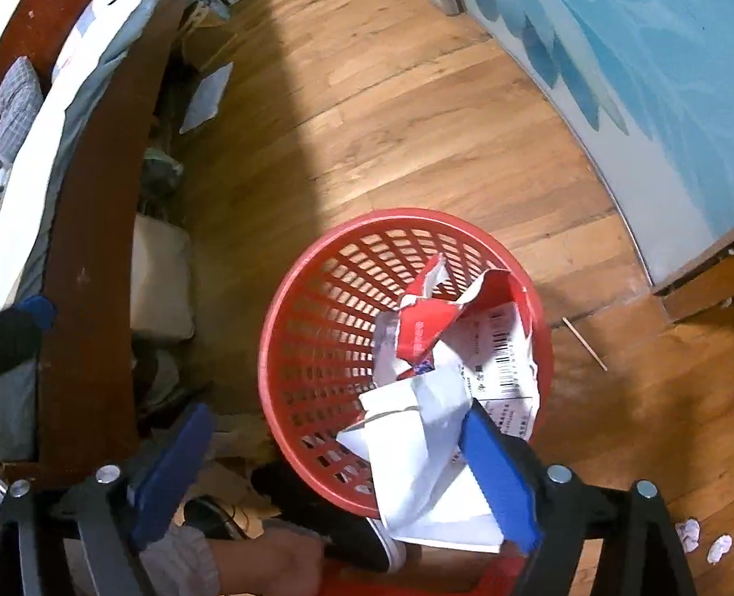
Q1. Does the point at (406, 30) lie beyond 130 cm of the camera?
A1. no

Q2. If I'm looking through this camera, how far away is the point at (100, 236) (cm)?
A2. about 37.0 cm

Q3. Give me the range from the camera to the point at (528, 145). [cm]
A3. about 52.8 cm

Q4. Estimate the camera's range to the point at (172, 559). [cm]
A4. about 25.3 cm

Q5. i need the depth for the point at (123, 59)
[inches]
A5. about 16.9 in

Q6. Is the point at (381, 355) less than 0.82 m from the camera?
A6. yes

